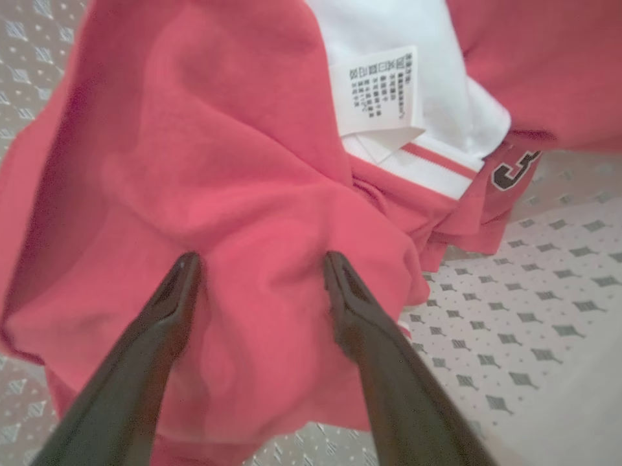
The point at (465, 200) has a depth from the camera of 14.9 centimeters.
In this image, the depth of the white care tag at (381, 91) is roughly 10.9 centimeters.
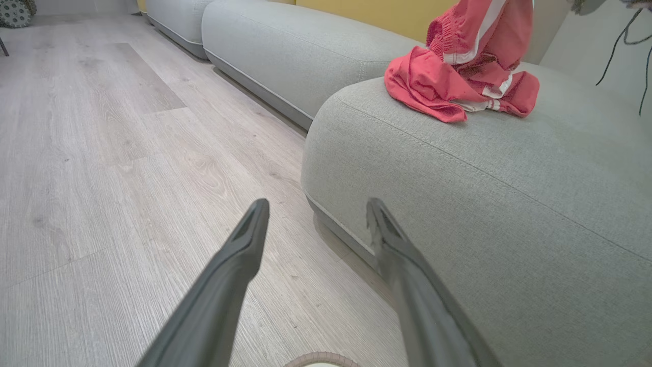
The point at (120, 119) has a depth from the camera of 92.6 centimeters.
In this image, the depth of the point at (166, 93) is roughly 115.2 centimeters.
